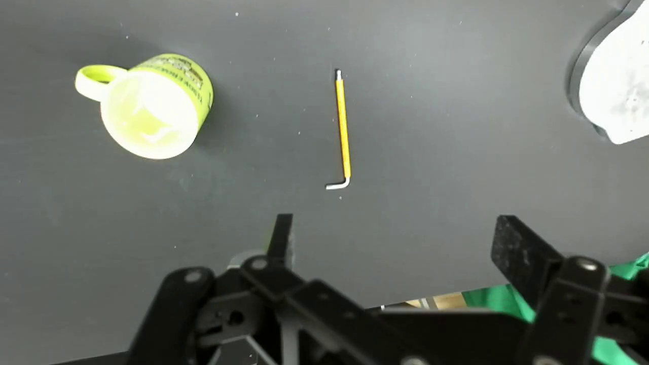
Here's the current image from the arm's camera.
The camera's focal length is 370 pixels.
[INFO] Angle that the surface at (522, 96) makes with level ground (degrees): 0
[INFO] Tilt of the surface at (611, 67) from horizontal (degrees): 2
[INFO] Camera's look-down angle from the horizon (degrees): 60
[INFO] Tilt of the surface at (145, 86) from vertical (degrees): 70
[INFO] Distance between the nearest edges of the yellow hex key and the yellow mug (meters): 0.14
